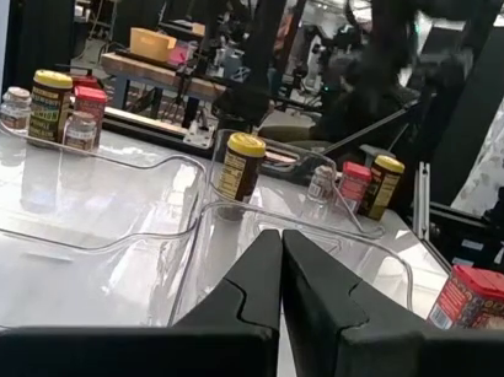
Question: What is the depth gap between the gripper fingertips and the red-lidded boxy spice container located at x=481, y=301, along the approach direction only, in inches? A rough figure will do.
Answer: 9

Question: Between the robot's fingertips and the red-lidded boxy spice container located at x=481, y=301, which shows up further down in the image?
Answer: the red-lidded boxy spice container located at x=481, y=301

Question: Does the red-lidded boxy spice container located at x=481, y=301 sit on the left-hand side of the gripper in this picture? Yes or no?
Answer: no

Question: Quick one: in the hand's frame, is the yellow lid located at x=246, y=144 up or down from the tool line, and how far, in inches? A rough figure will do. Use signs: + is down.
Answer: 3

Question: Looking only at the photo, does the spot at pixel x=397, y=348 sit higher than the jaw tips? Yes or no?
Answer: no

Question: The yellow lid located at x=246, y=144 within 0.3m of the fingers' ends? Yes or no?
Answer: no

